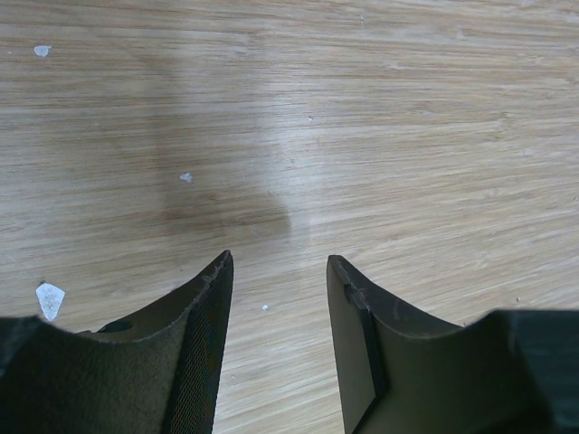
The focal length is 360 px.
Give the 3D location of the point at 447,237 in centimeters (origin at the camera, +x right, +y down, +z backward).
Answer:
(9.4, 1.1, -21.2)

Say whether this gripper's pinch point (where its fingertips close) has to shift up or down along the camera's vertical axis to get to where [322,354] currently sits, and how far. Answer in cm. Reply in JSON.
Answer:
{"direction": "down", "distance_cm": 6.1}

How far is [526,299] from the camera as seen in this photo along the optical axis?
27.1 centimetres

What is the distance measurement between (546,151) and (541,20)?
77mm

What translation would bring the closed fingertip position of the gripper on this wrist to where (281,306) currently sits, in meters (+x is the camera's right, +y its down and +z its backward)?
(-0.001, 0.027, -0.033)

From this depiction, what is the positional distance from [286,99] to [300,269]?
82mm

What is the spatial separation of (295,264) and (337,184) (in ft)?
0.14

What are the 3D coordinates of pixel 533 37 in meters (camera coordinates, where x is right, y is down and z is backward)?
(0.127, -0.095, -0.184)

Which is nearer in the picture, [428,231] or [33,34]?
[33,34]

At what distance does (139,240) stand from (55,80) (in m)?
0.06

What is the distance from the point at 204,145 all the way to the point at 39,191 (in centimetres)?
6.0

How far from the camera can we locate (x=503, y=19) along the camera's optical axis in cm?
17.3

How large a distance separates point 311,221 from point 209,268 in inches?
2.46

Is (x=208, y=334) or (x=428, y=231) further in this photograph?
(x=428, y=231)

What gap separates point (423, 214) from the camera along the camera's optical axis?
0.20m

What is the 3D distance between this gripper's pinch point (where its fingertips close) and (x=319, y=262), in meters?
0.04

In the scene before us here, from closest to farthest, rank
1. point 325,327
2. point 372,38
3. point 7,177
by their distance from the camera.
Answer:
point 7,177 → point 372,38 → point 325,327

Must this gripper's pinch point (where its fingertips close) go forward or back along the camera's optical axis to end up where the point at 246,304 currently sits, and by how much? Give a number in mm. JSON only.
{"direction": "forward", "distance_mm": 24}

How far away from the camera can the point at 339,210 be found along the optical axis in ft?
0.57

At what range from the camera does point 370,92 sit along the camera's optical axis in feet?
0.52

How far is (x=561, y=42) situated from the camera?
19.3 cm

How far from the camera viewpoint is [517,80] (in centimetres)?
19.0

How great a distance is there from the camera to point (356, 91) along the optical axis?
6.16 inches

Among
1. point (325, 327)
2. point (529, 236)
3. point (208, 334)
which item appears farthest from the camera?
point (529, 236)

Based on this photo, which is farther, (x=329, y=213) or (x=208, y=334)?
(x=329, y=213)

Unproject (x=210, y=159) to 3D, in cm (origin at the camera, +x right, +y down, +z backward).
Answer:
(-3.2, -2.4, -14.2)

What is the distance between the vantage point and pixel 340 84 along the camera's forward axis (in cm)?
15.2
